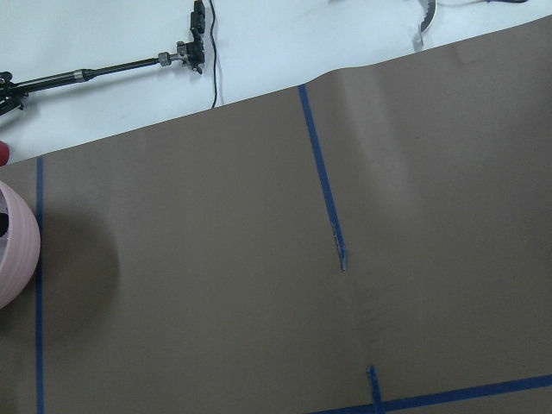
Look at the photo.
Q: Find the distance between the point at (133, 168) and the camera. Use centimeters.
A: It's roughly 48.5 centimeters from the lens.
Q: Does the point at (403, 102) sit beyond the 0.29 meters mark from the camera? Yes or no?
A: Yes
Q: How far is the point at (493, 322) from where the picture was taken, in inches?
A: I'd say 16.2 inches.
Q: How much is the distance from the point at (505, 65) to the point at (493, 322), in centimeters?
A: My estimate is 28.0 centimeters.
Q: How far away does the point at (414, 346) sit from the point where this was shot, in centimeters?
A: 41.8 centimeters or so.
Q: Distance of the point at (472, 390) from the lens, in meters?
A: Somewhere near 0.398 meters.
